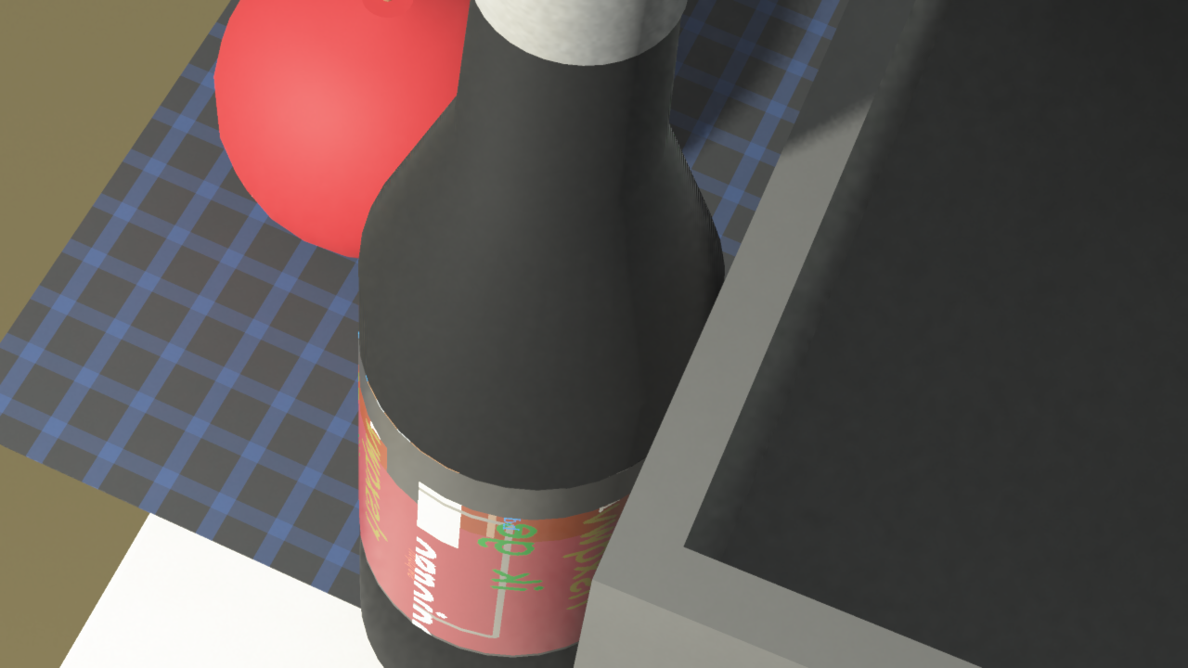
1. Determine whether the spot at pixel (x=882, y=383) is located at a distance greater than 20 cm from the camera. (Y/N)
Y.
2. Determine whether the spot at pixel (x=1124, y=472) is located at a distance greater than 80 cm from the camera. (Y/N)
N.
3. Determine whether the spot at pixel (x=226, y=96) is located at a distance greater than 20 cm from the camera. (Y/N)
Y.
